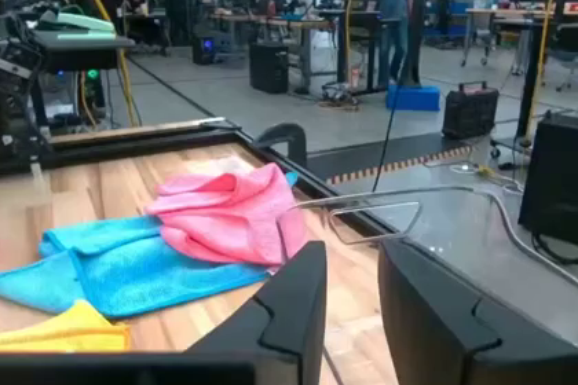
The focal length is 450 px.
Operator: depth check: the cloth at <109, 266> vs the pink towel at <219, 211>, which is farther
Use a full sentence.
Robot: Comparing the pink towel at <219, 211> and the cloth at <109, 266>, the more distant object is the pink towel.
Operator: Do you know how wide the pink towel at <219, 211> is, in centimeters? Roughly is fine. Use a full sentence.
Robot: For the pink towel at <219, 211>, the width is 15 cm.
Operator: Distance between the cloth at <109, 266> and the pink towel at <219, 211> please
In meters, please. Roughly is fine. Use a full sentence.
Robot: A straight line from the cloth at <109, 266> to the pink towel at <219, 211> would be 0.12 m long.
